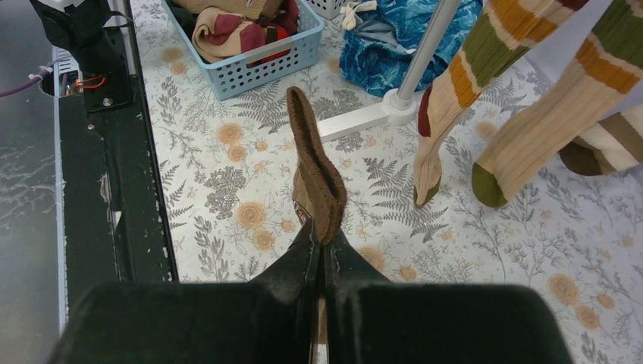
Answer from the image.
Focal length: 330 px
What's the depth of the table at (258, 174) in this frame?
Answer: 491 mm
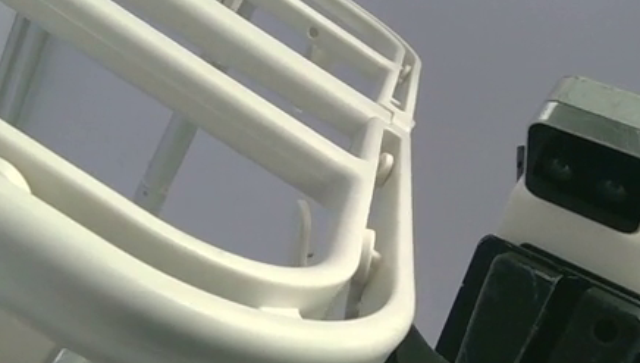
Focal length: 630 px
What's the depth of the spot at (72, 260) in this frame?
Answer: 79 mm
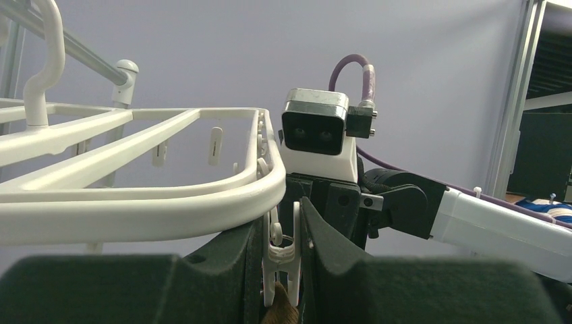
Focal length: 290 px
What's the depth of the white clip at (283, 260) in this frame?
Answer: 128 mm
